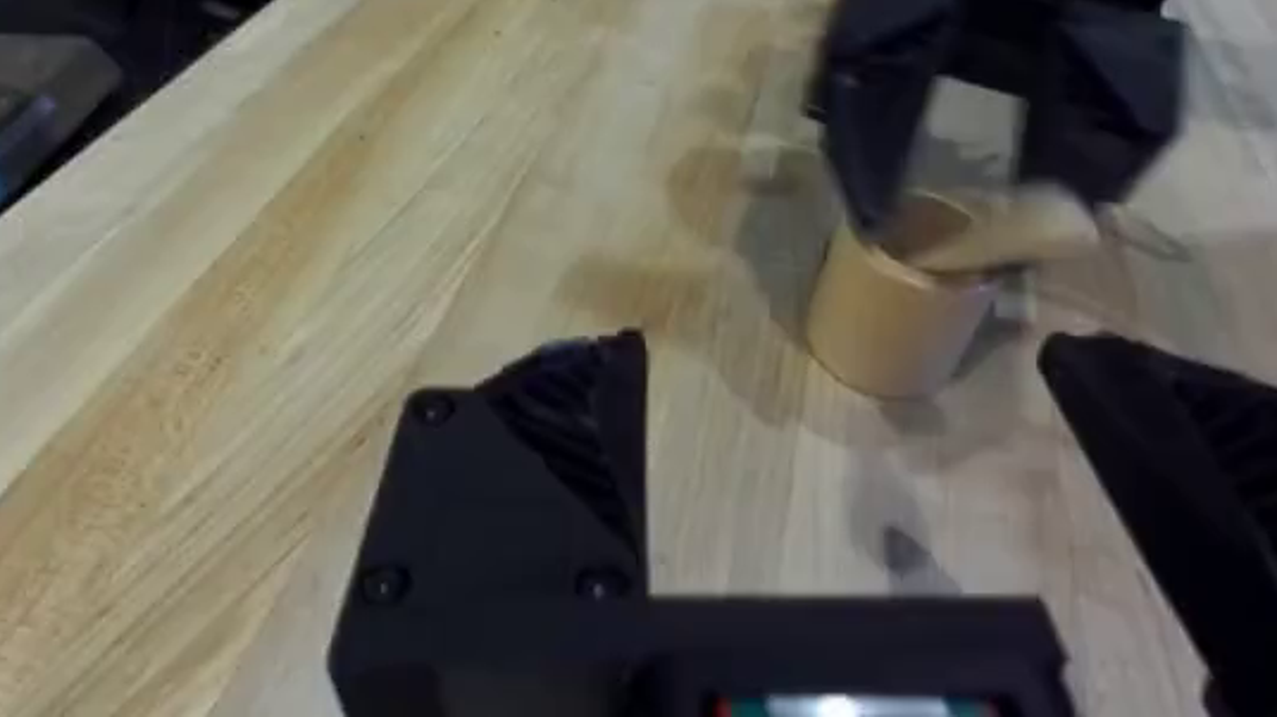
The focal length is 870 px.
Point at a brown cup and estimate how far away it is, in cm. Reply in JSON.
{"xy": [896, 315], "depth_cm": 29.4}
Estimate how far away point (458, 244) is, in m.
0.354
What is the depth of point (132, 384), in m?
0.288
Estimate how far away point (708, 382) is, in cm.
31.6
